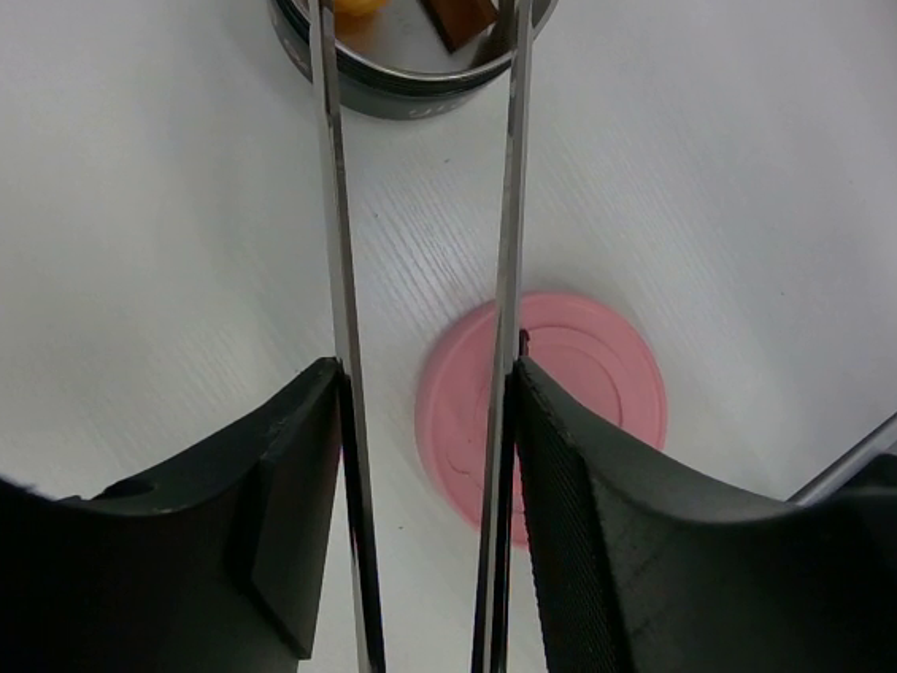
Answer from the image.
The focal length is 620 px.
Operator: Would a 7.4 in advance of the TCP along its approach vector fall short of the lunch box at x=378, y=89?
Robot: No
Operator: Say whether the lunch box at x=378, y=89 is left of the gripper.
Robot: Yes
